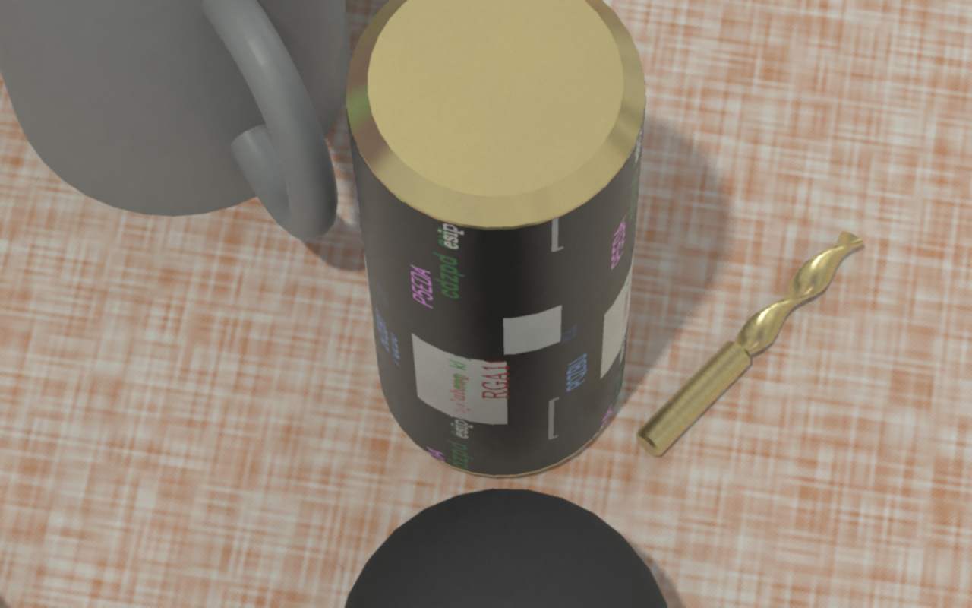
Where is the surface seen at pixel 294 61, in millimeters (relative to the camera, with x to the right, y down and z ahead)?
(-40, -51, 616)

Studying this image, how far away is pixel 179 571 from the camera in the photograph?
2.035 ft

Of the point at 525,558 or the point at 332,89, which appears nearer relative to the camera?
the point at 525,558

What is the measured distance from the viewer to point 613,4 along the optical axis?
67.3 centimetres

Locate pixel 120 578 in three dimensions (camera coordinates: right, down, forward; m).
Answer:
(-0.077, 0.058, 0.620)

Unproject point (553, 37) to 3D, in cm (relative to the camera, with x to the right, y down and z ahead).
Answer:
(1.2, -4.7, 51.8)

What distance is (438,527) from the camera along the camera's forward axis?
562 mm

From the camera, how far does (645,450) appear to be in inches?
24.75

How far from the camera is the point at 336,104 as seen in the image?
0.657 meters

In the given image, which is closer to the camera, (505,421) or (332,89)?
(505,421)

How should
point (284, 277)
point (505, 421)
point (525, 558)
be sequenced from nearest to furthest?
point (525, 558)
point (505, 421)
point (284, 277)

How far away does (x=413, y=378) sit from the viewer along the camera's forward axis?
23.20 inches

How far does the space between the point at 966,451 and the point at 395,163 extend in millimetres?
177

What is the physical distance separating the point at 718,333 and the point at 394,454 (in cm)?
7.6

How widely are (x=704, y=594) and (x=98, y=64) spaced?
0.167 m

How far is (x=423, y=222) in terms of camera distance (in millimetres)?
514

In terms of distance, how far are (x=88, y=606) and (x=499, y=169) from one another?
0.164m

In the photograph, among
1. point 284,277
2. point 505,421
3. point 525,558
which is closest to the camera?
point 525,558

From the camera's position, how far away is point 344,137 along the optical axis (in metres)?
0.660

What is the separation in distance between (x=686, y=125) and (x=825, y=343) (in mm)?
61

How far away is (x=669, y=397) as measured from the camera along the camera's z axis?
24.98 inches

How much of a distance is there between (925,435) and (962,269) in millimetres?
40

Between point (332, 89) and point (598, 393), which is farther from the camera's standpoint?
point (332, 89)
